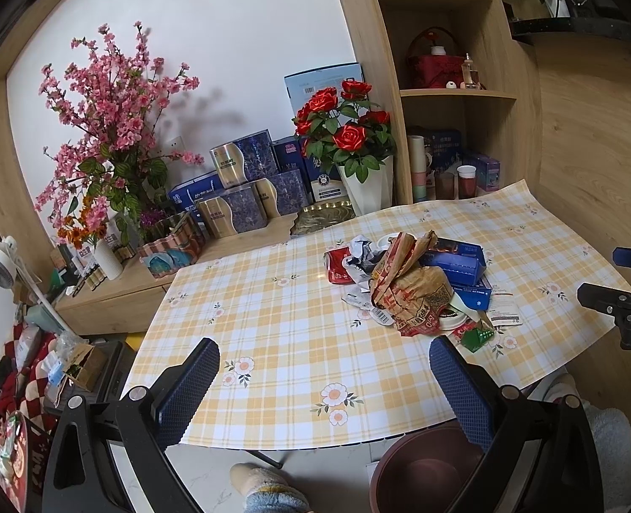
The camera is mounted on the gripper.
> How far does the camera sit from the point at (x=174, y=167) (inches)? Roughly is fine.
The point at (x=174, y=167) lies at roughly 39 in from the camera.
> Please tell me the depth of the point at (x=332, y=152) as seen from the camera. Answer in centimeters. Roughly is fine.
The point at (x=332, y=152) lies at roughly 65 cm from the camera.
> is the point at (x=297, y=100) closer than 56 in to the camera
yes
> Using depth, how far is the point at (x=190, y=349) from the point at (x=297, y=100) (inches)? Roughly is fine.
The point at (x=297, y=100) lies at a distance from the point at (x=190, y=349) of about 33 in.
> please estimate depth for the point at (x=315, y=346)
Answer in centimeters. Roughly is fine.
The point at (x=315, y=346) is at a depth of 43 cm.
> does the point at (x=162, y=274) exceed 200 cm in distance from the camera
no
